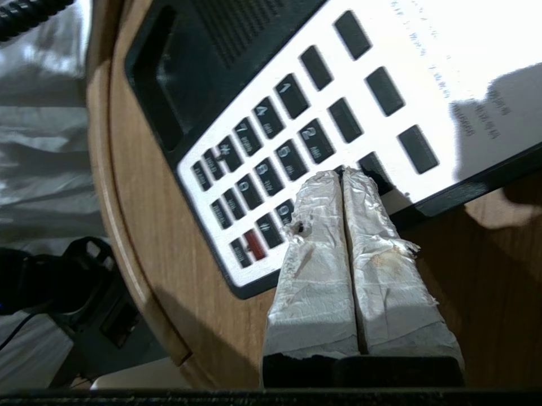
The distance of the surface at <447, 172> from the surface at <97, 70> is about 243 millimetres.
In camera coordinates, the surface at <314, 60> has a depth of 130 millimetres.
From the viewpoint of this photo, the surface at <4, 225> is 587 millimetres away.
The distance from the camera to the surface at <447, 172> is 108 millimetres.
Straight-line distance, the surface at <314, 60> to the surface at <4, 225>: 627 millimetres.
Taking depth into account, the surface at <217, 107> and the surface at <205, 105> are 9 millimetres apart.
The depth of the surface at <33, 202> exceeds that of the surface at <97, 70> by 324 millimetres.
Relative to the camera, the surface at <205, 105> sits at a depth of 175 millimetres.
